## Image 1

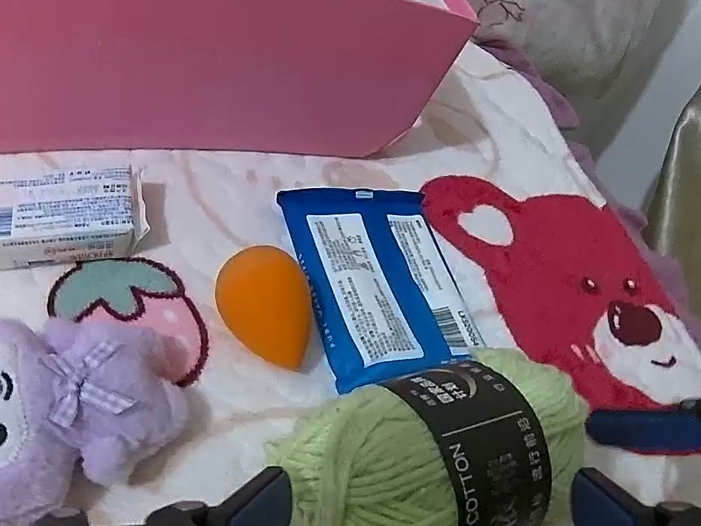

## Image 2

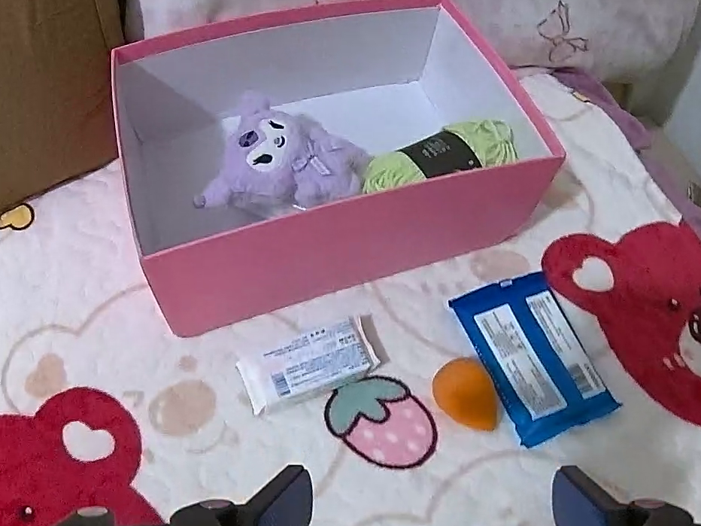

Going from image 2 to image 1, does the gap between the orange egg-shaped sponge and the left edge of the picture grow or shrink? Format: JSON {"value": "shrink"}
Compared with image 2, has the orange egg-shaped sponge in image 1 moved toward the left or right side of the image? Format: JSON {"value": "left"}
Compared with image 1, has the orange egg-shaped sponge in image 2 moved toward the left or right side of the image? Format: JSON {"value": "right"}
